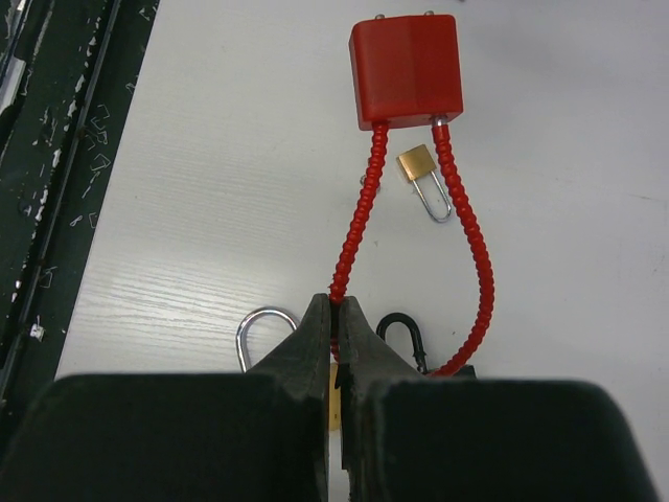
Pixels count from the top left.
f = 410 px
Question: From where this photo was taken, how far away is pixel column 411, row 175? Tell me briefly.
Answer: The estimated depth of pixel column 411, row 175 from the camera is 0.371 metres.

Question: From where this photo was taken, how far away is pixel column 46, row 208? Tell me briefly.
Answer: The estimated depth of pixel column 46, row 208 from the camera is 0.341 metres.

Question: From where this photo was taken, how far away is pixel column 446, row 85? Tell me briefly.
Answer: The estimated depth of pixel column 446, row 85 from the camera is 0.126 metres.

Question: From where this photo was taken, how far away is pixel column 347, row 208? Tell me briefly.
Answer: The estimated depth of pixel column 347, row 208 from the camera is 0.370 metres.

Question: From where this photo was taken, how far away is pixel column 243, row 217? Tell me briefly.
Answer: The estimated depth of pixel column 243, row 217 from the camera is 0.357 metres.

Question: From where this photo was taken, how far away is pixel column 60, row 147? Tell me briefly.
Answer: The estimated depth of pixel column 60, row 147 from the camera is 0.345 metres.

